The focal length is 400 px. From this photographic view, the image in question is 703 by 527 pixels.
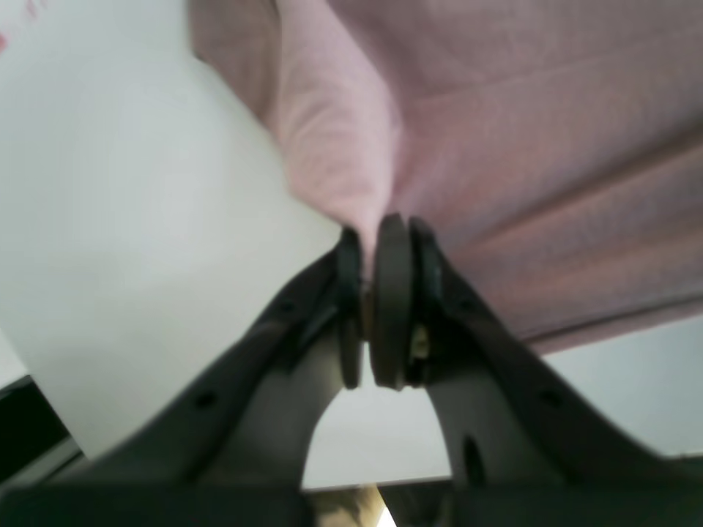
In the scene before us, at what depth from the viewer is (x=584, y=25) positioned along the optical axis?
131 millimetres

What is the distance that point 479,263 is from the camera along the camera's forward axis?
155 mm

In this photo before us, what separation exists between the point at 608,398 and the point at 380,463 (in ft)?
0.521

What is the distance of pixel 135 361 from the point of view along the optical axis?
0.374 metres

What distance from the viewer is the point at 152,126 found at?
0.268 metres

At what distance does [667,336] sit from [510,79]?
0.131m

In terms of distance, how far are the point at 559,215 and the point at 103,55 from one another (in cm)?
29.0

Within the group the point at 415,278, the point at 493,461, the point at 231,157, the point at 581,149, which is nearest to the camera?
the point at 493,461

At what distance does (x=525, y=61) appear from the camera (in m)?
0.138

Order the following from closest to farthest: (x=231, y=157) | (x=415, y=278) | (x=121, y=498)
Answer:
(x=121, y=498)
(x=415, y=278)
(x=231, y=157)

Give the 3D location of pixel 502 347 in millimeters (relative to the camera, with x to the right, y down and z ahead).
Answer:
(28, 15, 71)

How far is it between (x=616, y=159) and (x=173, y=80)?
241mm

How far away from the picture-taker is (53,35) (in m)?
0.284

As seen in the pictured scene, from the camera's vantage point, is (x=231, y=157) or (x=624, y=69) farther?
(x=231, y=157)

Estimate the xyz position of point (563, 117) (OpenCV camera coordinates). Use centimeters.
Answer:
(7.7, -5.3, 13.8)

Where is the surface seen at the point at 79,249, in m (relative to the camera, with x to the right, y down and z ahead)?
(-0.229, -0.012, 0.355)

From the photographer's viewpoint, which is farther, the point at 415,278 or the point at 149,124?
the point at 149,124

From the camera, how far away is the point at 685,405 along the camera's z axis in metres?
0.170

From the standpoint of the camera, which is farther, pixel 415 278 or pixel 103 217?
pixel 103 217

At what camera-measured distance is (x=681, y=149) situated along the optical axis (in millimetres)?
128

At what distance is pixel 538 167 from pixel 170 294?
0.917ft

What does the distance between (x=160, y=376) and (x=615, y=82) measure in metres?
0.387

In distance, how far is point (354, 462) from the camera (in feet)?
0.953
